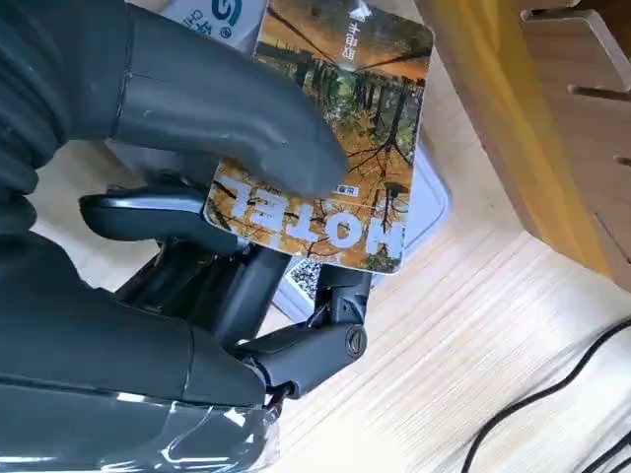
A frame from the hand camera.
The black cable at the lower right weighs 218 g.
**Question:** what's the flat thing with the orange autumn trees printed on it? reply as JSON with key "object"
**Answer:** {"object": "hotel card"}

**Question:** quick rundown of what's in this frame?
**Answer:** A dark robotic hand is pinching a hotel card with an orange forest picture on it. Below it is a pale, rounded grey object with a QR code, on a light wood-grain surface. There's a wooden piece at the upper right and black cables at the lower right.

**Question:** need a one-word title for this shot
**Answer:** Grasp

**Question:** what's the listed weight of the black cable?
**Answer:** 218 g

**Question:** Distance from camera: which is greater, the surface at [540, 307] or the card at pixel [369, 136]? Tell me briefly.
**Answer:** Farther: the surface at [540, 307]

